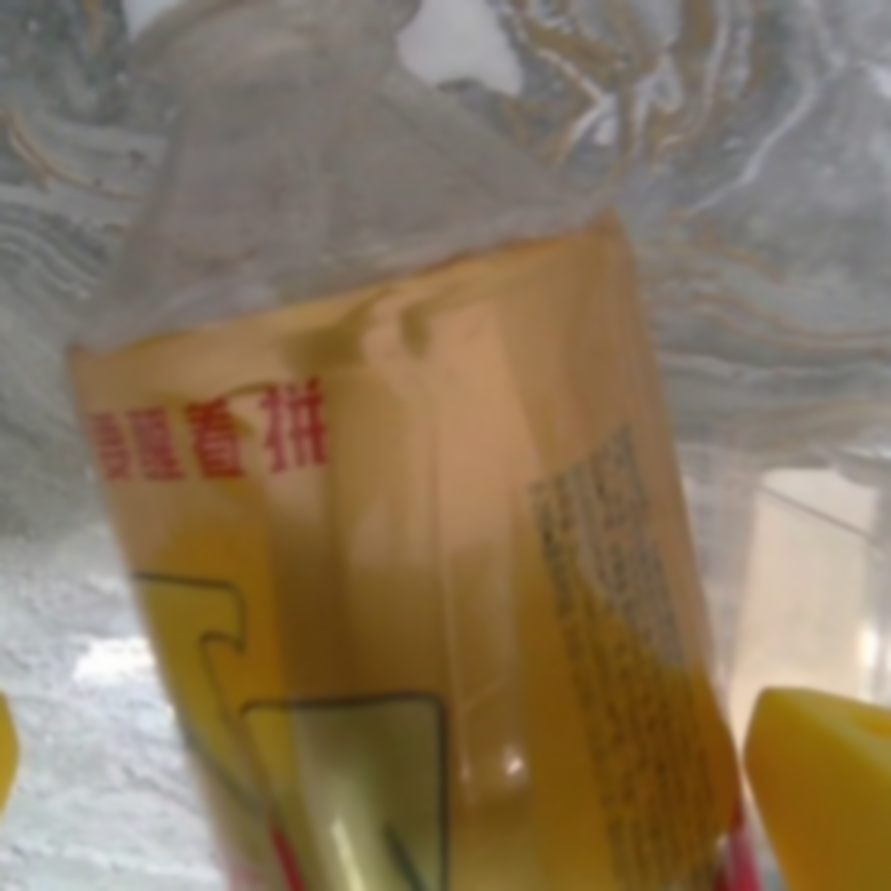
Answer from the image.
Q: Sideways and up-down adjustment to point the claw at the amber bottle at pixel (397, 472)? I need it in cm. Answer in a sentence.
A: Move the gripper 0.1 cm to the right and 4.4 cm up.
